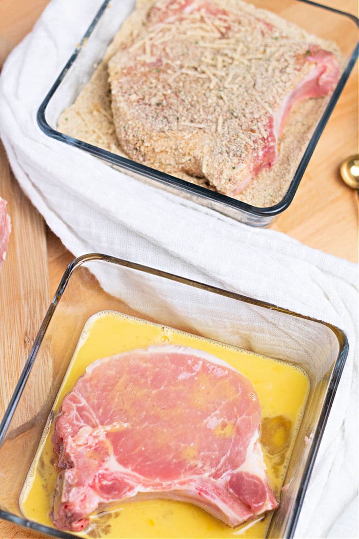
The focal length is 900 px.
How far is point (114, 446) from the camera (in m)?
0.547
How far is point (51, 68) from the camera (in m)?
0.671
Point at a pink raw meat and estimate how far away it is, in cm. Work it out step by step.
Pixel: (160, 437)
Edge pixels: (54, 439), (257, 435)
Size in pixels = √((257 - 54)² + (439 - 435)²) = 203 px
Real size ≈ 12.5 cm
Distance from the camera = focal length · real size / size in pixels = 900 · 12.5 / 203 = 55.4 cm
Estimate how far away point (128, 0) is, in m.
0.727
